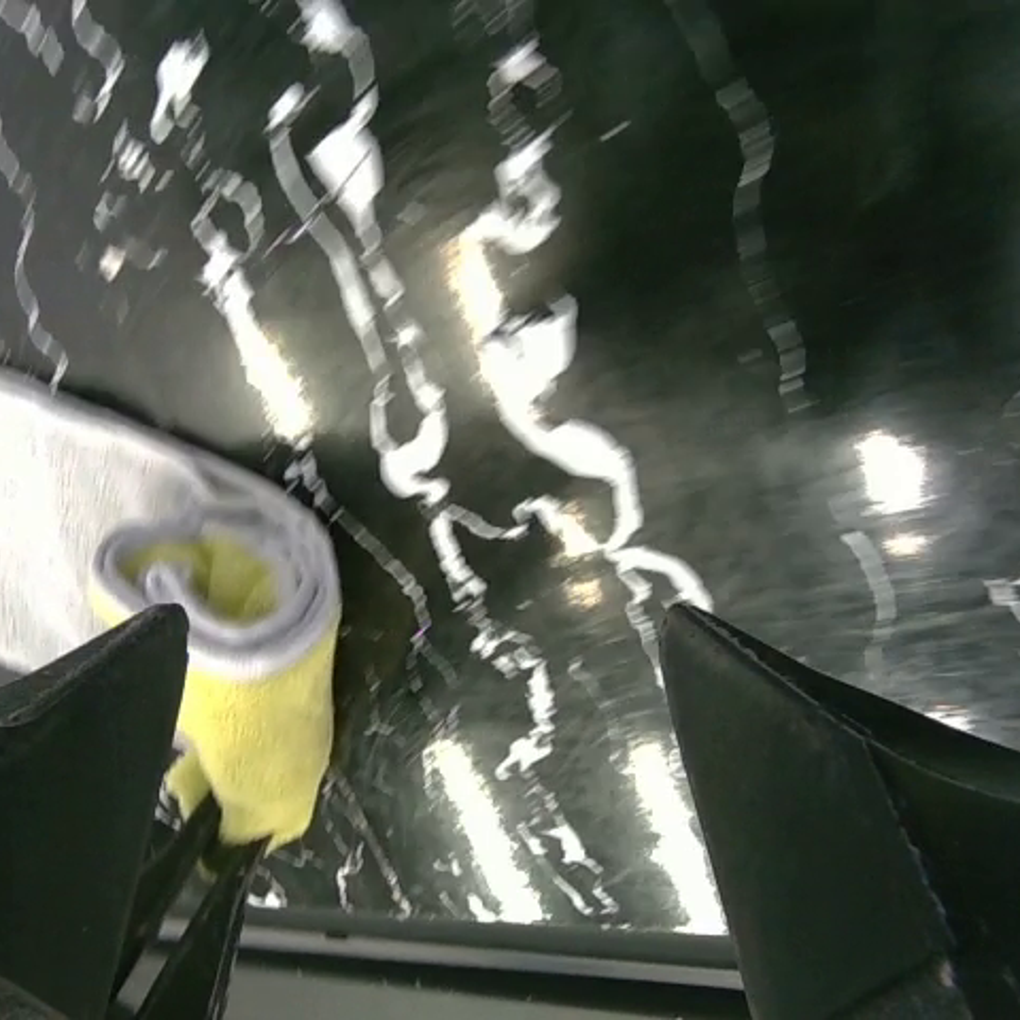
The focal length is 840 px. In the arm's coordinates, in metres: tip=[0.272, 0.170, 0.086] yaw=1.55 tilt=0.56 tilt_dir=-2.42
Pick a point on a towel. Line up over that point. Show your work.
Towel: pixel (24, 519)
Going straight down, the gripper lands at: (542, 468)
Offset right in the picture ≈ -0.187 m
Offset up in the picture ≈ -0.047 m
Picture right, in the arm's axes = (cos(yaw), sin(yaw)) = (cos(1.55), sin(1.55)) = (0.021, 1.000)
Picture up, in the arm's axes = (-sin(yaw), cos(yaw)) = (-1.000, 0.021)
Move = offset right × picture right + offset up × picture up = -0.187 × (0.021, 1.000) + (-0.047) × (-1.000, 0.021) = (0.043, -0.188) m
Goal = tip + move = (0.272, 0.170) + (0.043, -0.188) = (0.315, -0.018) m
Length of the move = √(0.043² + (-0.188)²) = 0.193 m
Already lined up (within 0.02 m)? 0.193 ≥ 0.02, so no
